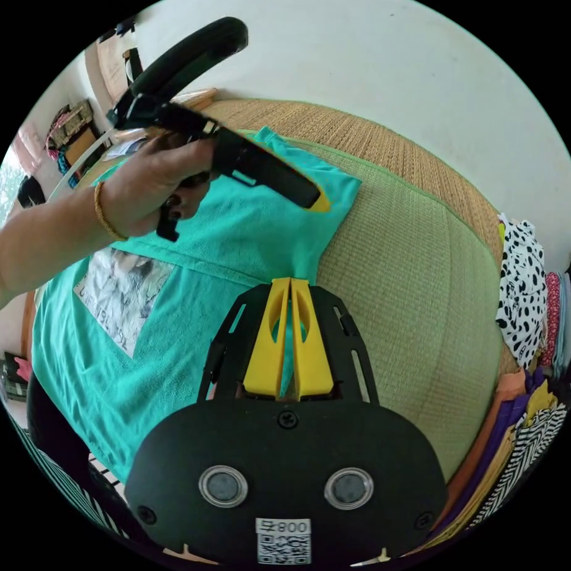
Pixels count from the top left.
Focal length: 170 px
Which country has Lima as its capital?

Lima is the capital of Peru.

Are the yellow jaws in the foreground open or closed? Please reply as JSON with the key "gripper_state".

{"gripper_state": "closed"}

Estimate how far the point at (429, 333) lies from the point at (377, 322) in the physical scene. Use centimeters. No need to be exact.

Straight line: 9 centimetres.

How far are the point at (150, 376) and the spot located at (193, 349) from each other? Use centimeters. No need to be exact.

Approximately 8 centimetres.

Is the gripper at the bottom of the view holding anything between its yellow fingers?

No, there is nothing gripped between its yellow fingers.

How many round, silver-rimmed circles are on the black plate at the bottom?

There are two of them.

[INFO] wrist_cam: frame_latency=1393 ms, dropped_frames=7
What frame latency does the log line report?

The log line reports a frame latency of 1393 ms.

